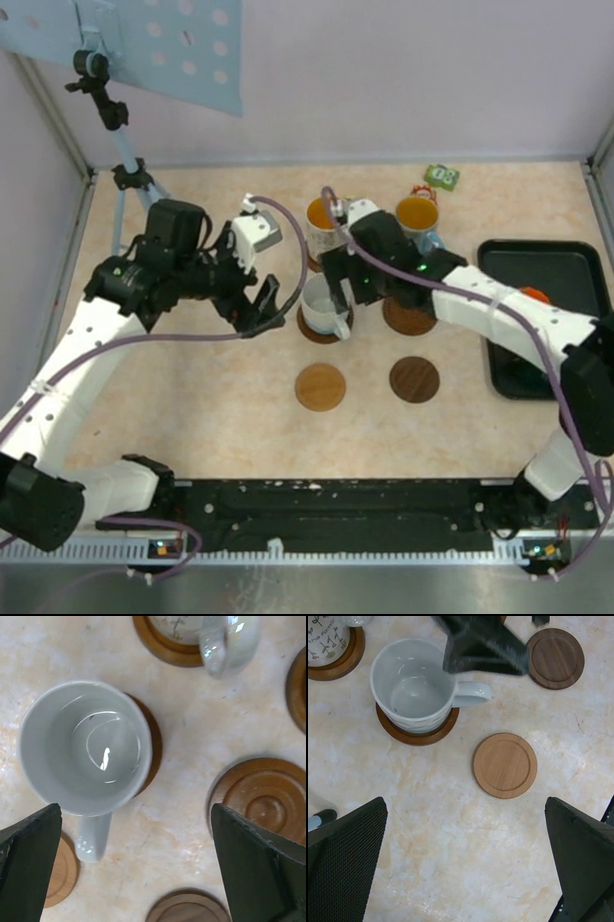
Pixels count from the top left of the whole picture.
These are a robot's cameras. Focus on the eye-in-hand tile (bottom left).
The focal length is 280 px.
The forward distance from the fingertips along the gripper's pointing direction to the white mug seen at x=83, y=747 is 11.2 centimeters.
The lateral correction needed for the white mug seen at x=83, y=747 is to the left.
